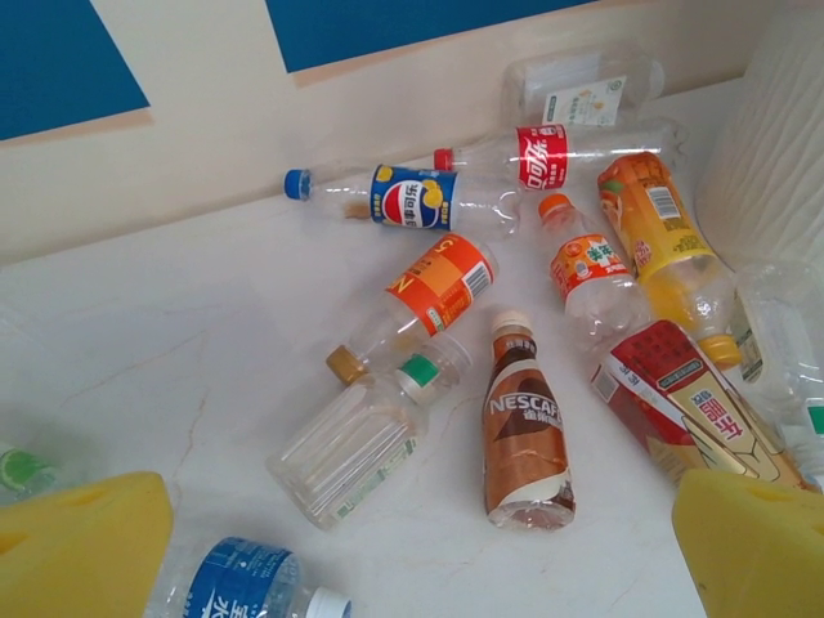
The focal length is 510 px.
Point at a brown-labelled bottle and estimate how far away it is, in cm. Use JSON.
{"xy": [527, 431], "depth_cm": 32.6}
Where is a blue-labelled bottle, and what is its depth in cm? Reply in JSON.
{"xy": [246, 586], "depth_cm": 28.7}
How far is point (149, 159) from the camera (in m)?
0.483
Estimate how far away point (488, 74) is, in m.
0.514
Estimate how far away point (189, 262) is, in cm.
50.8
